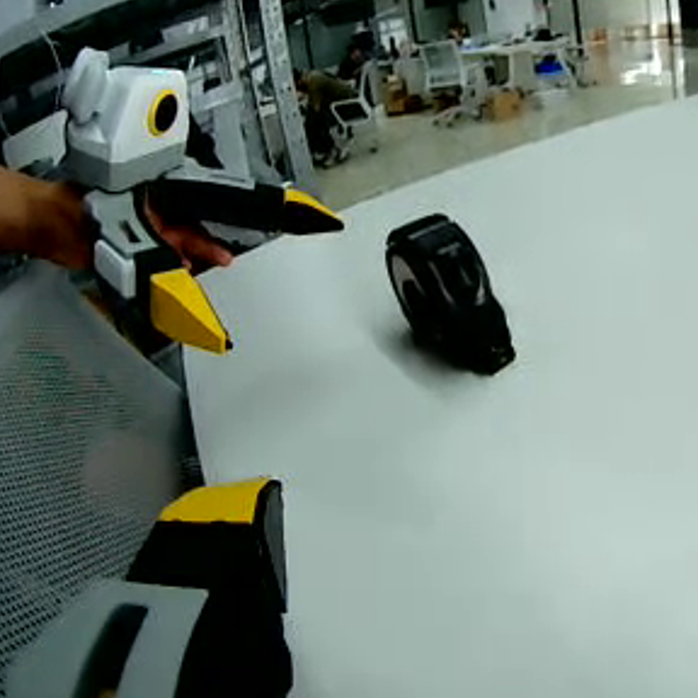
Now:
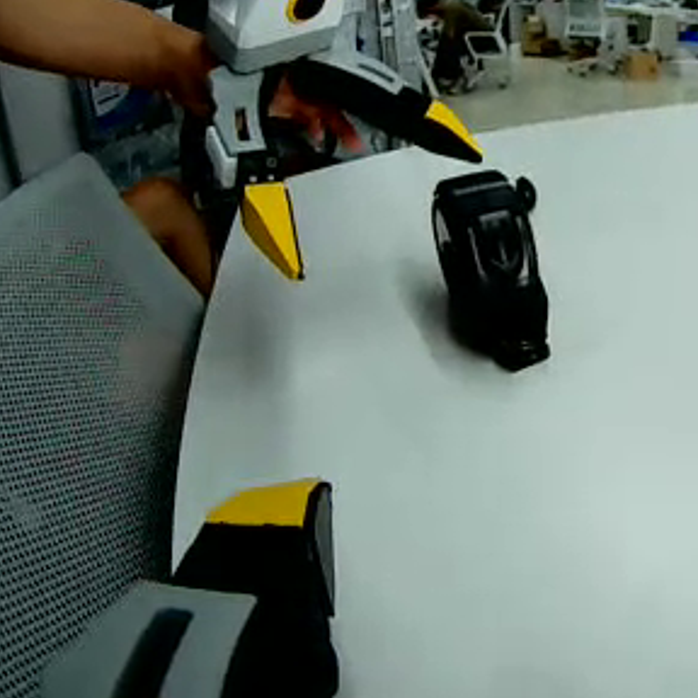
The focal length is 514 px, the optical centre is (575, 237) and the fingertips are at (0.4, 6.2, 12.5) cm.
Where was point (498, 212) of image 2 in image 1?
[452, 244]
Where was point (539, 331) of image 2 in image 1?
[504, 337]
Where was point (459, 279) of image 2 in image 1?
[425, 309]
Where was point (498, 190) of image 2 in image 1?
[444, 228]
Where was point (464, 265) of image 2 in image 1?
[430, 294]
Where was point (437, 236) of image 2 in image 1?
[394, 277]
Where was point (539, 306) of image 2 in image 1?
[499, 318]
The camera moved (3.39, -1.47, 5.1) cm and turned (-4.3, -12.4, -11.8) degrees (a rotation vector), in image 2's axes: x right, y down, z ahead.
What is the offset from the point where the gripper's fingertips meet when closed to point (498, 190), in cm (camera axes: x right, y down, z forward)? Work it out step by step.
Same point in image 1: (444, 228)
Lens distortion: small
Corrected for the turn = (444, 228) rotated by (4.3, 12.4, 11.8) degrees = (565, 176)
Disparity in x = 565 - 498 = 67 px
Pixels from centre = 565 - 575 = -10 px
Depth = (focal length * move right - pixels from centre * move ahead) / disparity = (514 * 3.39 - (-10) * 5.1) / 67 = (1742.46 - (-51)) / 67 = 1793.46 / 67 = 26.8 cm
Right of the camera = (x - centre x) * depth / focal length = (498 - 575) * 26.8 / 514 = -4.0 cm
Down from the camera = (y - centre y) * depth / focal length = (190 - 237) * 26.8 / 514 = -2.5 cm
From the fingertips = (right, down, depth) - fingertips = (-4.0, -2.5, 26.8) - (0.4, 6.2, 12.5) = (-4.4, -8.7, 14.3) cm
Between the fingers? no
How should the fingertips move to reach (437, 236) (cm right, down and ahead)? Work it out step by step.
Same point in image 1: (394, 277)
Lens distortion: too large to triangulate
Depth by eye ≈ 30.6 cm
Right of the camera ≈ -8.5 cm
Down from the camera ≈ -0.1 cm
From the fingertips = (right, down, depth) - fingertips = (-8.5, -0.1, 30.6) - (0.4, 6.2, 12.5) = (-8.9, -6.3, 18.1) cm
Between the fingers? no
